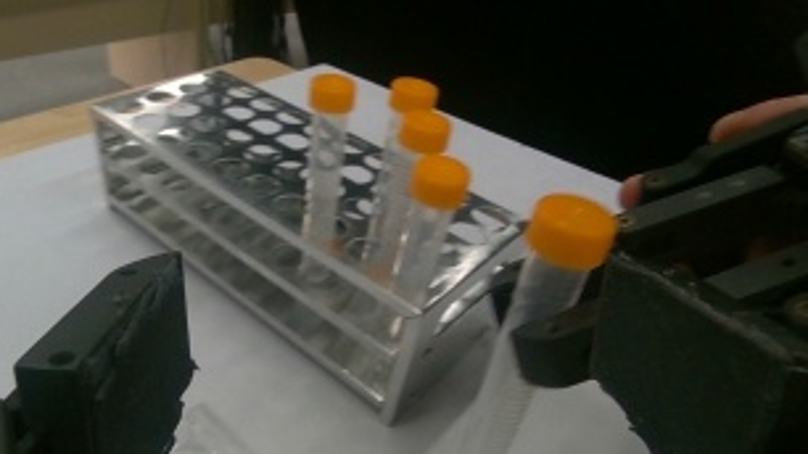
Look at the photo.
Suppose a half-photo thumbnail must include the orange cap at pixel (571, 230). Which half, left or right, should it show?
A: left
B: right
B
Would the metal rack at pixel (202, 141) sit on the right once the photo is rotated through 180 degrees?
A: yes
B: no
A
